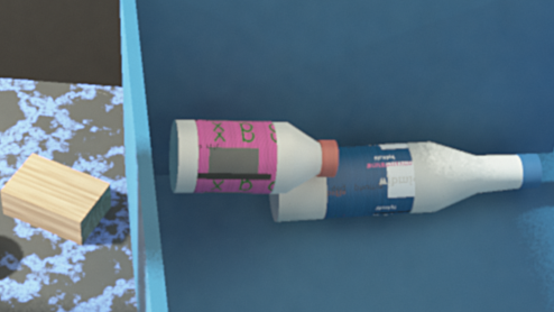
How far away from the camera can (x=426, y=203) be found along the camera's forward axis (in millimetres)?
1069

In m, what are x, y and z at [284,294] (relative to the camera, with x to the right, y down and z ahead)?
(0.006, 0.113, 1.027)

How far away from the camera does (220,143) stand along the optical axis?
98.0 cm

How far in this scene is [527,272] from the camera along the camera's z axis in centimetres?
106.1

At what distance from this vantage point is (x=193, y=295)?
1.02 m

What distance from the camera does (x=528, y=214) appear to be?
110.8 centimetres

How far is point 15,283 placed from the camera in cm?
102.1

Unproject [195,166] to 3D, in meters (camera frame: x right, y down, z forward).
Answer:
(-0.063, 0.008, 0.975)

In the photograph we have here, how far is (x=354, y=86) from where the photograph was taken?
3.508ft

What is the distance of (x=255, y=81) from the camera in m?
1.05

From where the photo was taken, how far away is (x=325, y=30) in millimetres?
1020
